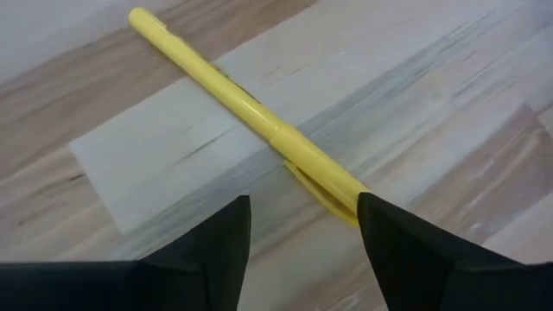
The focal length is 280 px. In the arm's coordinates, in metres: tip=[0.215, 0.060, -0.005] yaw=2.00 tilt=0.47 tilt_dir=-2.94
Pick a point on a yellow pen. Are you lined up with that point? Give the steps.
Yellow pen: at (323, 176)
Going straight down, the gripper lands at: (299, 205)
Gap right in the image ≈ 0.010 m
Gap up in the image ≈ 0.012 m
Image right, in the arm's axes = (cos(yaw), sin(yaw)) = (cos(2.00), sin(2.00)) = (-0.416, 0.909)
Image up, in the arm's axes = (-sin(yaw), cos(yaw)) = (-0.909, -0.416)
Move = gap right * image right + gap up * image up = 0.010 * (-0.416, 0.909) + 0.012 * (-0.909, -0.416) = (-0.015, 0.004) m
Target = tip + move = (0.215, 0.060) + (-0.015, 0.004) = (0.200, 0.064) m
Distance to move = sqrt((-0.015)^2 + 0.004^2) = 0.016 m
Lined up (within 0.02 m)? 0.016 < 0.02, so yes
